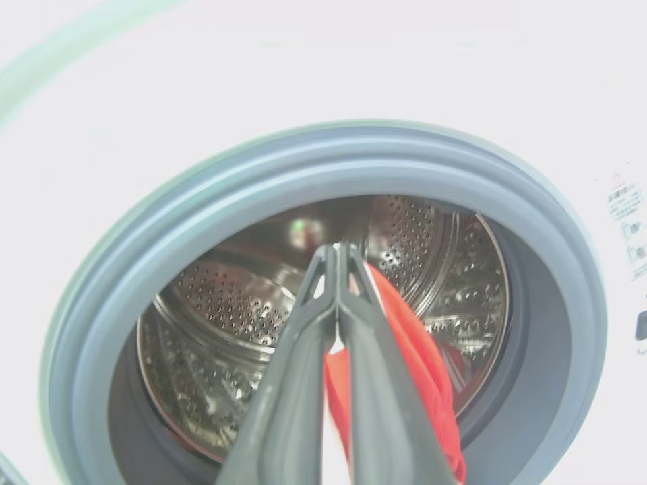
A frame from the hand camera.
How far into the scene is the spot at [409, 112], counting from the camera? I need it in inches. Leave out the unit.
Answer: 5.7
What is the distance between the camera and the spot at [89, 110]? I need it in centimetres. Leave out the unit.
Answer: 13.5
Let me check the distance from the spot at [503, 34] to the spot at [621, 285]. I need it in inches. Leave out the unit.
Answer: 6.5
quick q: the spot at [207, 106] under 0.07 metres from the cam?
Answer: No.
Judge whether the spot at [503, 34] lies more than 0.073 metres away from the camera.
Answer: Yes.
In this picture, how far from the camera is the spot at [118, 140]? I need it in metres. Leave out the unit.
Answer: 0.142
